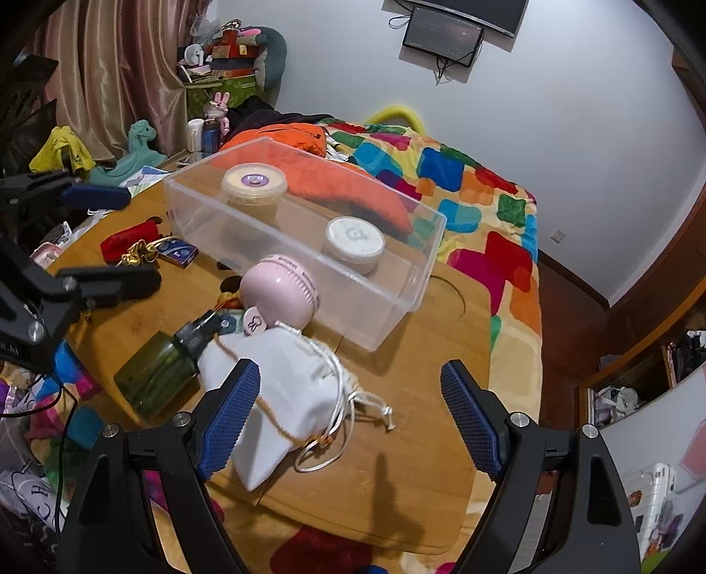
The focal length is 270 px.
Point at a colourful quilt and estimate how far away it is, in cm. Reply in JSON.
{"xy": [491, 228], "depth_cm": 62.9}
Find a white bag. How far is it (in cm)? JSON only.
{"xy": [307, 391], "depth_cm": 14.7}
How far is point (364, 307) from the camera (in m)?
0.20
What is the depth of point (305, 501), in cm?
14.7
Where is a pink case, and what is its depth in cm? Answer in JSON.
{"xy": [278, 285], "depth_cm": 18.4}
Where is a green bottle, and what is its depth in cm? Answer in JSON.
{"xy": [158, 371], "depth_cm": 13.8}
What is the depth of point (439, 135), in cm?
141.6
